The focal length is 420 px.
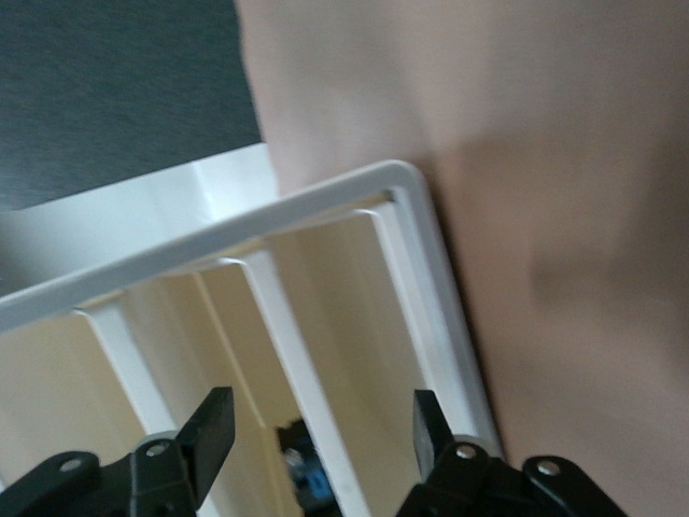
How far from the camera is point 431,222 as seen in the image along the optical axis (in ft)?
0.682

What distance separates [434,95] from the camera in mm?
184

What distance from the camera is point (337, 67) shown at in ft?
0.893

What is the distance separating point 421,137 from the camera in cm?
20.7

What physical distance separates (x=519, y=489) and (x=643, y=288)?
0.067 m

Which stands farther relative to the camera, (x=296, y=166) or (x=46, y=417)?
(x=296, y=166)

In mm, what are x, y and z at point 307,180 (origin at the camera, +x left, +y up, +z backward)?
(44, 90, -452)

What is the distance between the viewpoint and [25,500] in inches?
3.57

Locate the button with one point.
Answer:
(307, 478)

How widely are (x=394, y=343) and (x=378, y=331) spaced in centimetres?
1.3

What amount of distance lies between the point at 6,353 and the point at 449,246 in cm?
21.6

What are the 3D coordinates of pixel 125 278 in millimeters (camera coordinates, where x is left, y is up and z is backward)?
(91, -6, -169)

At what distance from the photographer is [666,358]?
121mm

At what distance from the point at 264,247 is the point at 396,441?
15.3 centimetres

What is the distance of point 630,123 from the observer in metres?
0.107

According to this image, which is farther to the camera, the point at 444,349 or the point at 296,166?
the point at 296,166

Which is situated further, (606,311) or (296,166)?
(296,166)

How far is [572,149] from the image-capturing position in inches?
4.99
